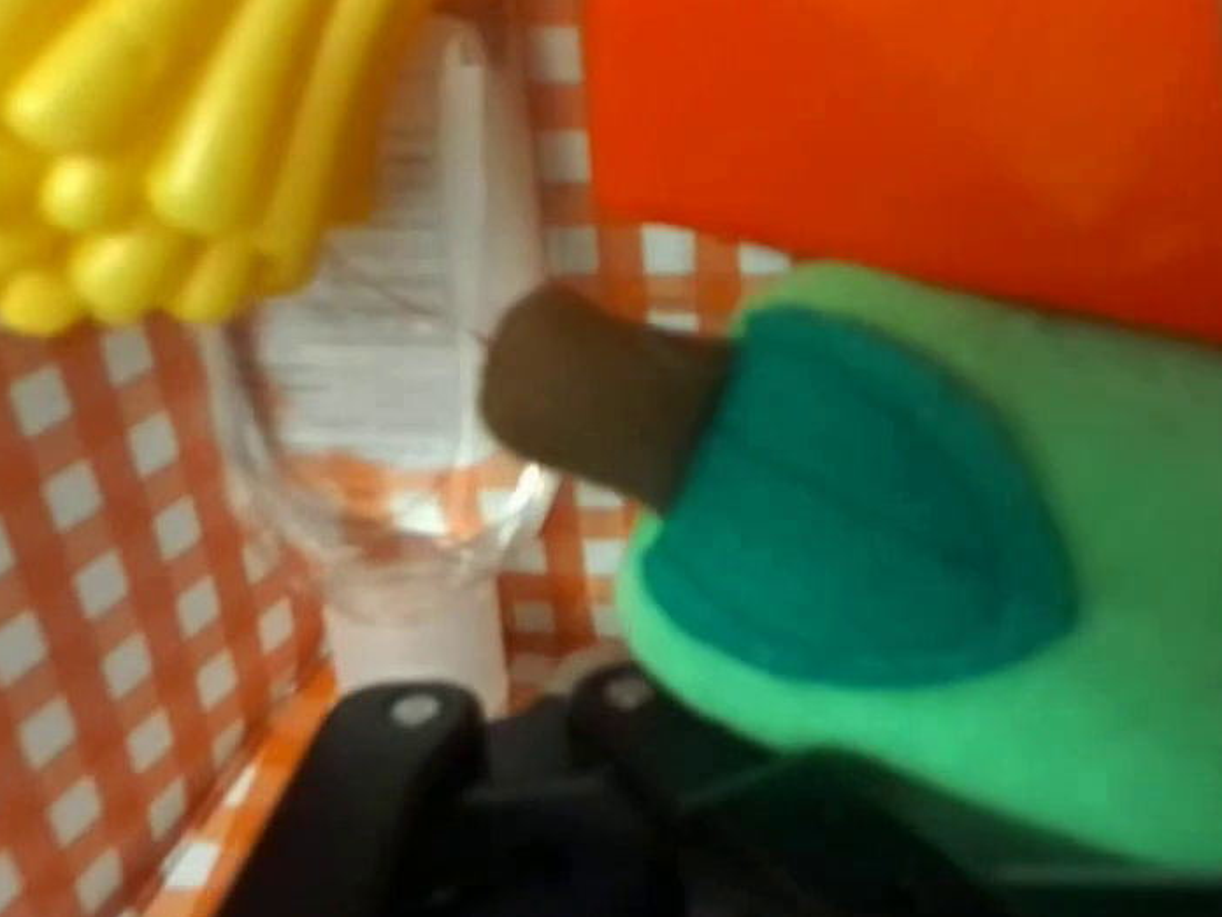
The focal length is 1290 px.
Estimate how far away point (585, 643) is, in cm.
17.2
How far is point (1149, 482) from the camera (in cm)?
10.2
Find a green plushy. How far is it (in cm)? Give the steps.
Location: (1201, 670)
Edges: (1050, 836), (1129, 330)
Size in pixels = √((1129 - 1050)² + (836 - 330)²) = 512 px
Real size ≈ 4.2 cm
Distance = focal length · real size / size in pixels = 1290 · 4.2 / 512 = 10.6 cm
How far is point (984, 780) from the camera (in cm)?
9.7
